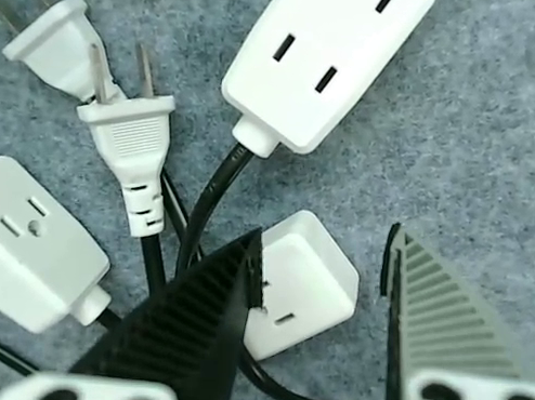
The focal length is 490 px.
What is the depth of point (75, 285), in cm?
14.4
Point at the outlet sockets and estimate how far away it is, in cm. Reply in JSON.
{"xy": [325, 30], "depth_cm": 10.7}
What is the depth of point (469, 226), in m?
0.143
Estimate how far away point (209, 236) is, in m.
0.156
